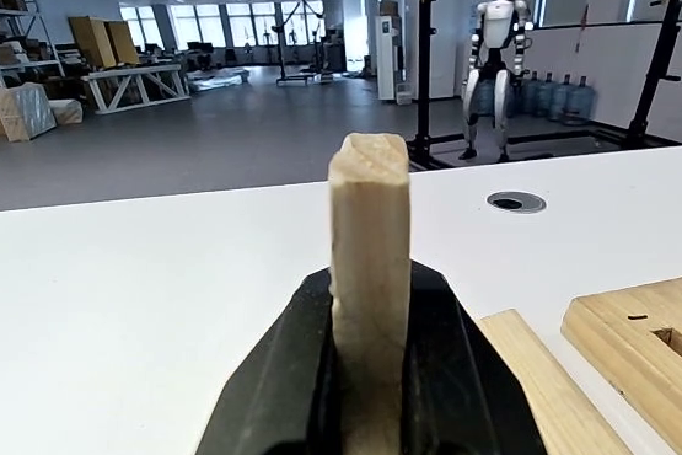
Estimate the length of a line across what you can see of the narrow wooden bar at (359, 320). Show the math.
Physical size ≈ 1.2 cm
Opposite edges: (332, 321), (407, 320)
Size in the image = √((407 − 332)² + (321 − 320)²) = 75 px
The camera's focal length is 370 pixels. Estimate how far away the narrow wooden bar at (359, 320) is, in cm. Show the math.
Distance = focal length × physical size / size in the image = 370 × 1.2 / 75 = 5.9 cm
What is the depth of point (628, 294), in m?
0.187
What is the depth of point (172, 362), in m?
0.190
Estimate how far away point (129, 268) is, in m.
0.264
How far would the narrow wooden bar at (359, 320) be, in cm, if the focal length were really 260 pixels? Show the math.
Distance = focal length × physical size / size in the image = 260 × 1.2 / 75 = 4.2 cm
